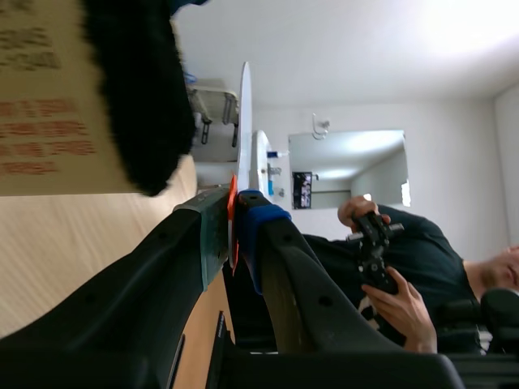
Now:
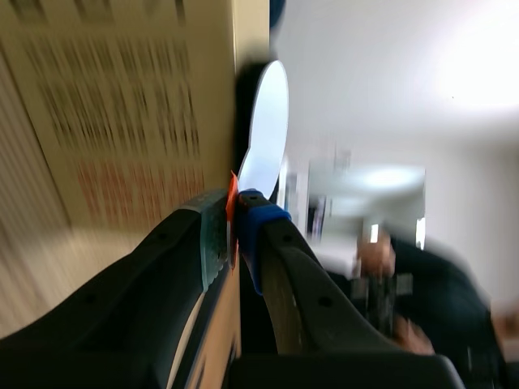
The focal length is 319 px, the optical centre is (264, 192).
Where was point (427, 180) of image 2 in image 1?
[407, 140]
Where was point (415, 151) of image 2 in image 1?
[391, 111]
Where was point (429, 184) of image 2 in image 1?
[409, 144]
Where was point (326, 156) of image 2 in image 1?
[304, 128]
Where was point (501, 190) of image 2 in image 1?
[479, 138]
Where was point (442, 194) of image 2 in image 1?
[423, 151]
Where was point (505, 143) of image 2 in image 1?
[478, 92]
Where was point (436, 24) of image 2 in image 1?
out of view
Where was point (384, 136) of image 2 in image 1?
[359, 100]
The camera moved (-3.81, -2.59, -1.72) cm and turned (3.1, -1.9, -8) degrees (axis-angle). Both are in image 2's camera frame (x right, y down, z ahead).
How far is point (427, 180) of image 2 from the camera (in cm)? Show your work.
Same point in image 1: (407, 140)
Lens distortion: small
Corrected for the turn = (407, 140) rotated by (-3.1, 1.9, 8) degrees = (424, 178)
Disparity in x = 424 - 427 = -3 px, too small to triangulate
Estimated depth ~ 242.7 cm
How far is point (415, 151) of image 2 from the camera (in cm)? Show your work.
Same point in image 1: (391, 111)
Lens distortion: small
Corrected for the turn = (391, 111) rotated by (-3.1, 1.9, 8) degrees = (411, 147)
Disparity in x = 411 - 415 = -4 px, too small to triangulate
Estimated depth ~ 249.3 cm
